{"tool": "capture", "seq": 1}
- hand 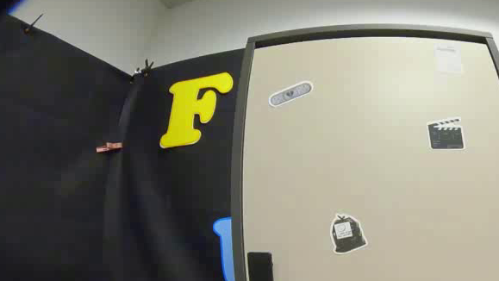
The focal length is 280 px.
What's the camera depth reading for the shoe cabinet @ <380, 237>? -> Its depth is about 26.3 cm.
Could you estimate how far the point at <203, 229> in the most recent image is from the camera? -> 85.4 cm from the camera.
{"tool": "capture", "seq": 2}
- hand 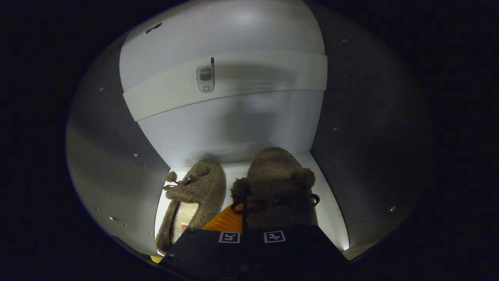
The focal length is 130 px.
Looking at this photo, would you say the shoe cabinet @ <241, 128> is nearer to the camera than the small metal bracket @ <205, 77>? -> no
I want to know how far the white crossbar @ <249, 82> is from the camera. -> Looks like 15.2 cm.
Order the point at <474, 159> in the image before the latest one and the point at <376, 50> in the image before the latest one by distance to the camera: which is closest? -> The point at <474, 159> in the image before the latest one is closer.
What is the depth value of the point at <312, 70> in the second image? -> The depth is 13.7 cm.
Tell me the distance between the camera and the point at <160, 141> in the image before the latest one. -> Around 102.3 cm.
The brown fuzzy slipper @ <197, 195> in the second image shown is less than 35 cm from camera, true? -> yes
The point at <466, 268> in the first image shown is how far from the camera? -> Somewhere near 20.5 cm.
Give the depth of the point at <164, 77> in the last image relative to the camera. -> Its depth is about 12.5 cm.
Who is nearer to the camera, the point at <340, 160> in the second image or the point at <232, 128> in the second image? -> Should be the point at <340, 160> in the second image.
